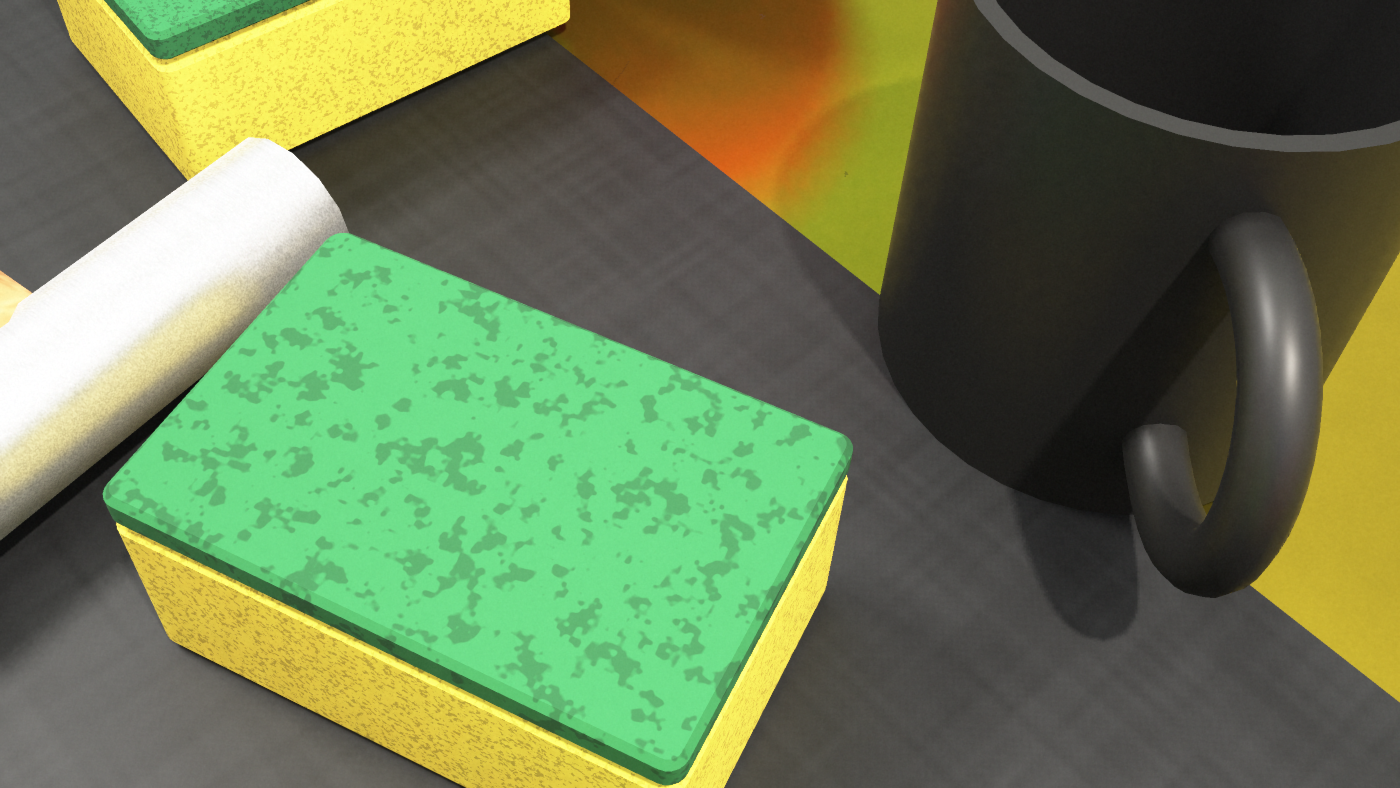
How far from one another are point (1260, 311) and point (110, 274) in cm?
16.9

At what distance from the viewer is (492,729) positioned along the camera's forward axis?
19.8cm

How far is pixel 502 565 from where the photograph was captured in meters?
0.198

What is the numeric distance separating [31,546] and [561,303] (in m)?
0.096

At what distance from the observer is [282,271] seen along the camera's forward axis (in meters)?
0.258

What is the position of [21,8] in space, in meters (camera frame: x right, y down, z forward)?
(-0.141, -0.080, 0.322)

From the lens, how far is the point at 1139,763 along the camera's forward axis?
0.227m

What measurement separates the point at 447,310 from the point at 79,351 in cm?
5.9

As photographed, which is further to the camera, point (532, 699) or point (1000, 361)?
point (1000, 361)

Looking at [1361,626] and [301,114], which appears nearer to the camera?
[1361,626]

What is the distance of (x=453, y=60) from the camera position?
309 millimetres

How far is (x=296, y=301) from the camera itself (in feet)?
0.736

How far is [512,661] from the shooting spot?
190 mm

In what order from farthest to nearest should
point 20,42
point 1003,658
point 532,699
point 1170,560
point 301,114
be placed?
point 20,42, point 301,114, point 1003,658, point 1170,560, point 532,699

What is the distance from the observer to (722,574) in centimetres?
19.9

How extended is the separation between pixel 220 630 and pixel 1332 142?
16.1 centimetres

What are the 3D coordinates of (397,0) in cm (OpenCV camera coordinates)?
(-5.6, -7.3, 28.9)
